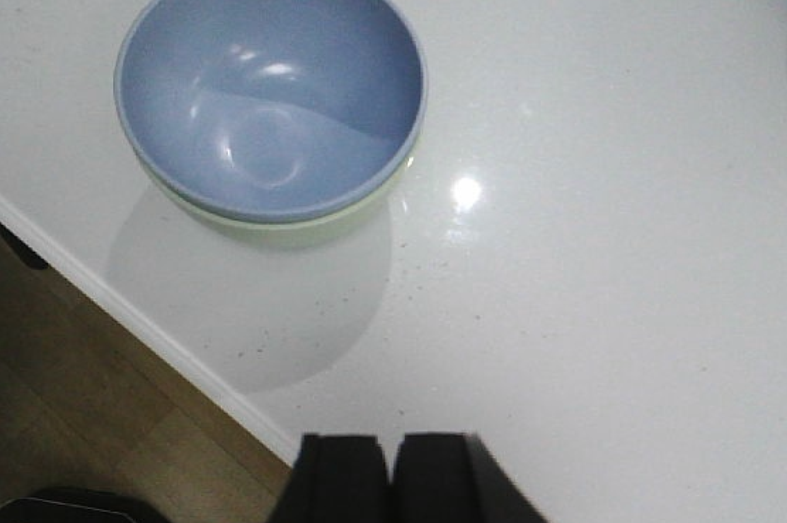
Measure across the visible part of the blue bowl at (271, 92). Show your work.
Physical size ≈ 13.1 cm
Edges: (116, 102), (421, 102)
Apparent size = 421 - 116 = 305 px
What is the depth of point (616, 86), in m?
0.403
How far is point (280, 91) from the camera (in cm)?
36.2
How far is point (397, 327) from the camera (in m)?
0.339
